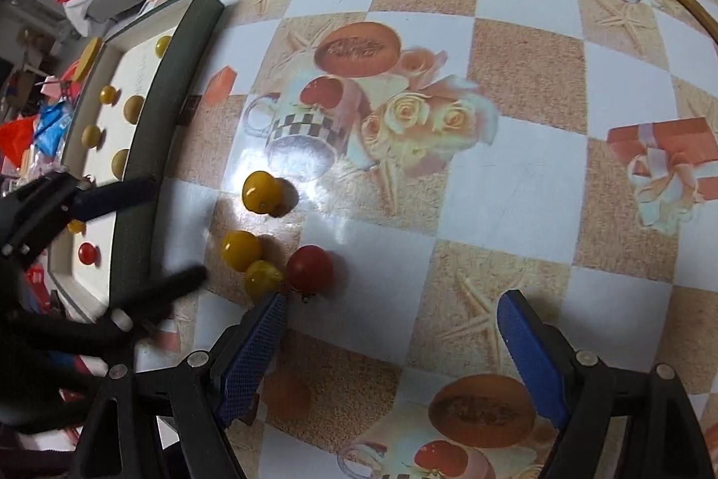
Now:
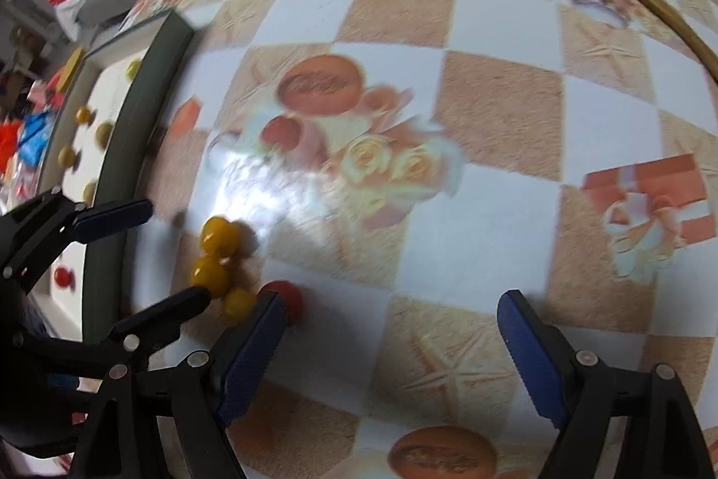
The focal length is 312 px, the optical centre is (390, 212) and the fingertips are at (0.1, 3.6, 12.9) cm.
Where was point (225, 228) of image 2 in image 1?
[267, 182]
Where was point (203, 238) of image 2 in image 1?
[244, 193]
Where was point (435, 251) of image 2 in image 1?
[475, 197]
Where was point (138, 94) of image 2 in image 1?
[170, 67]
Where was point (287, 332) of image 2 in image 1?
[329, 283]
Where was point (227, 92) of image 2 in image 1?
[263, 60]
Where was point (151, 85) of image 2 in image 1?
[183, 58]
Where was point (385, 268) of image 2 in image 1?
[429, 213]
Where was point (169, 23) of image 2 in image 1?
out of view
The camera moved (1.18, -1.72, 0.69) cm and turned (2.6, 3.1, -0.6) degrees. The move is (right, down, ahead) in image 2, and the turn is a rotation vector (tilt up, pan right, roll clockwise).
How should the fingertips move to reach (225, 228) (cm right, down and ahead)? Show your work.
In image 1: (267, 182)
Lens distortion: too large to triangulate
Estimated depth ≈ 13.7 cm
Right of the camera ≈ -8.1 cm
Down from the camera ≈ 0.8 cm
From the fingertips = (right, down, depth) − fingertips = (-8.1, 0.8, 13.7) − (0.1, 3.6, 12.9) = (-8.2, -2.8, 0.8) cm
Between the fingers? no
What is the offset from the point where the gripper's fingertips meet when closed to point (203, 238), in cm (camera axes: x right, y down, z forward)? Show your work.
In image 1: (244, 193)
Lens distortion: too large to triangulate
Estimated depth ≈ 13.5 cm
Right of the camera ≈ -9.4 cm
Down from the camera ≈ 1.3 cm
From the fingertips = (right, down, depth) − fingertips = (-9.4, 1.3, 13.5) − (0.1, 3.6, 12.9) = (-9.5, -2.3, 0.6) cm
Between the fingers? no
